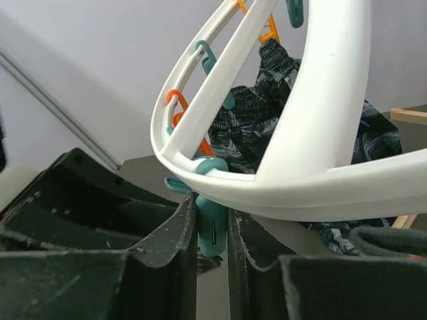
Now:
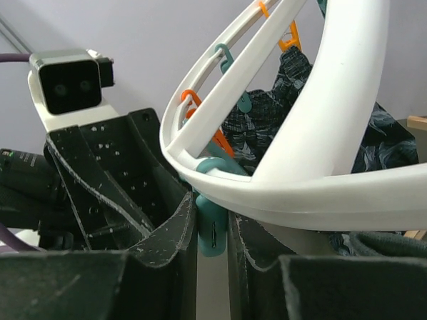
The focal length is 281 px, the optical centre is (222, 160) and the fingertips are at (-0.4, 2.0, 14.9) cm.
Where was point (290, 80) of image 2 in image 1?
[271, 73]
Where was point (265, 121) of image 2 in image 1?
[250, 117]
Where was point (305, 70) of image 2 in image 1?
[284, 62]
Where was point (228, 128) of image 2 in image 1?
[212, 125]
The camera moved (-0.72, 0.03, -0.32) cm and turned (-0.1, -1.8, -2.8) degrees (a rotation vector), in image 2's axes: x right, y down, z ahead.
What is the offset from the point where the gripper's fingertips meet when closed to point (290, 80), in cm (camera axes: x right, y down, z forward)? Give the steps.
Match in image 1: (271, 73)
Lens distortion: small
With the camera's turn undone = (271, 73) rotated by (0.1, 1.8, 2.8) degrees = (284, 75)
Shift in x = 284 - 290 = -6 px, too small to triangulate
Estimated depth ≈ 31.7 cm
Right of the camera ≈ 7.8 cm
Down from the camera ≈ -9.2 cm
Offset = (right, down, depth) - fingertips = (7.8, -9.2, 31.7) - (-0.4, 2.0, 14.9) = (8.2, -11.2, 16.8) cm
Is that point where the fingertips would close? no
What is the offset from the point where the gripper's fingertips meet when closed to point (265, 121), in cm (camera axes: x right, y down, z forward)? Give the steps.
Match in image 1: (250, 117)
Lens distortion: small
With the camera's turn undone = (250, 117) rotated by (0.1, 1.8, 2.8) degrees = (261, 118)
Shift in x = 261 - 265 = -4 px, too small to triangulate
Estimated depth ≈ 34.9 cm
Right of the camera ≈ 5.5 cm
Down from the camera ≈ -4.9 cm
Offset = (right, down, depth) - fingertips = (5.5, -4.9, 34.9) - (-0.4, 2.0, 14.9) = (5.9, -6.9, 20.0) cm
Is that point where the fingertips would close? no
